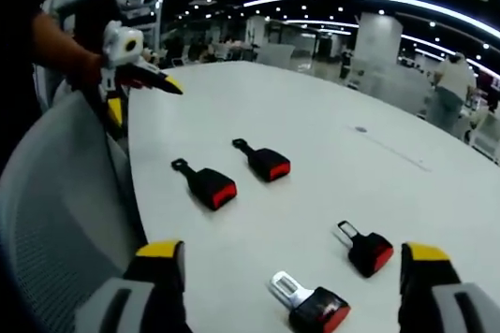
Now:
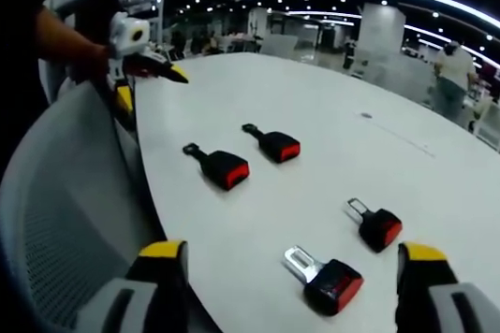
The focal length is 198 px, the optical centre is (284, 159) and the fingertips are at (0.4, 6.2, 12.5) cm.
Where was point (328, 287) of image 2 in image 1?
[314, 314]
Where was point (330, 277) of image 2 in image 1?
[316, 304]
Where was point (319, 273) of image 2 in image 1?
[305, 300]
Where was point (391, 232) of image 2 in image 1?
[382, 257]
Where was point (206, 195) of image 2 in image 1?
[193, 214]
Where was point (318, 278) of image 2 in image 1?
[304, 304]
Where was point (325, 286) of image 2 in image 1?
[311, 313]
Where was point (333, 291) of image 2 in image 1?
[319, 318]
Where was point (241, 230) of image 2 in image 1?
[227, 253]
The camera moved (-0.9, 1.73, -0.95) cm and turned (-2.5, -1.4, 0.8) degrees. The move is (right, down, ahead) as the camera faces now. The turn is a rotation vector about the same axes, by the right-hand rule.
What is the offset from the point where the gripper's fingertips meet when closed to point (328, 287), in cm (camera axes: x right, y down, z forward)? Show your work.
Same point in image 1: (314, 314)
Lens distortion: too large to triangulate
Depth ~ 15.2 cm
Right of the camera ~ 4.0 cm
Down from the camera ~ 11.7 cm
Offset = (right, down, depth) - fingertips = (4.0, 11.7, 15.2) - (0.4, 6.2, 12.5) = (3.6, 5.5, 2.7) cm
Between the fingers? no
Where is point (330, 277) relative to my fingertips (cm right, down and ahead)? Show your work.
Same point in image 1: (316, 304)
Lens distortion: too large to triangulate
Depth ~ 16.1 cm
Right of the camera ~ 4.4 cm
Down from the camera ~ 11.2 cm
Offset = (right, down, depth) - fingertips = (4.4, 11.2, 16.1) - (0.4, 6.2, 12.5) = (4.0, 5.0, 3.6) cm
Between the fingers? no
